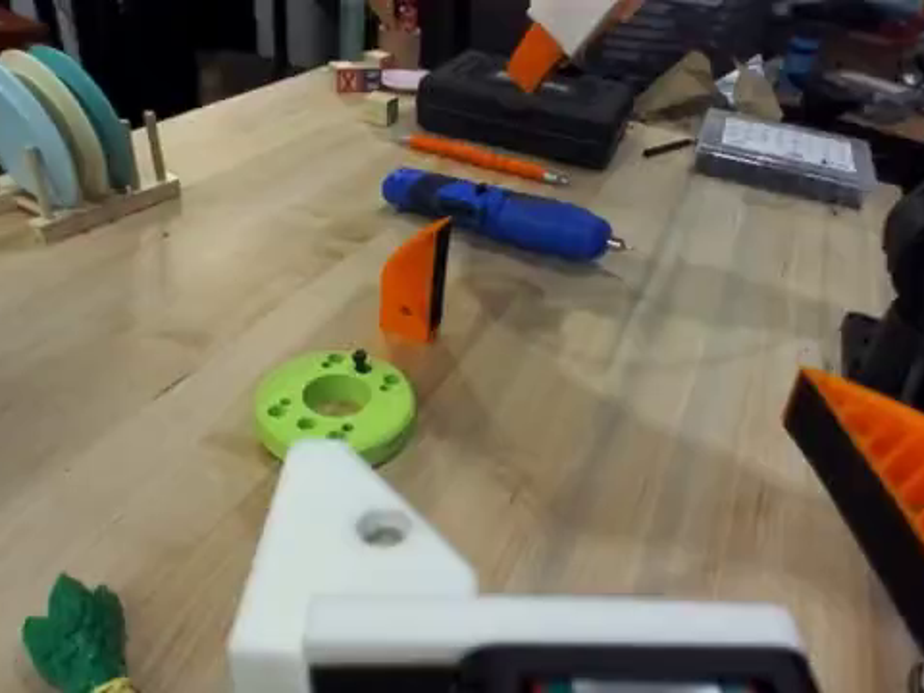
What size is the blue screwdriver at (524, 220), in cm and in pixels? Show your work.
Actual span ≈ 22.1 cm
Opposite edges: (383, 185), (625, 246)
Span in pixels = √((625 − 383)² + (246 − 185)²) = 250 px
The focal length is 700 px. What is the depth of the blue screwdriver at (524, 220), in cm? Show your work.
Depth = focal length × actual span ÷ span in pixels = 700 × 22.1 ÷ 250 = 61.9 cm
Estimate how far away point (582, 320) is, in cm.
52.8
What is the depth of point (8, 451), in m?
0.363
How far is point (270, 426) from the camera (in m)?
0.374
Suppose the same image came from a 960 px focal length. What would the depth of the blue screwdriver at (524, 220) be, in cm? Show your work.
Depth = focal length × actual span ÷ span in pixels = 960 × 22.1 ÷ 250 = 84.9 cm
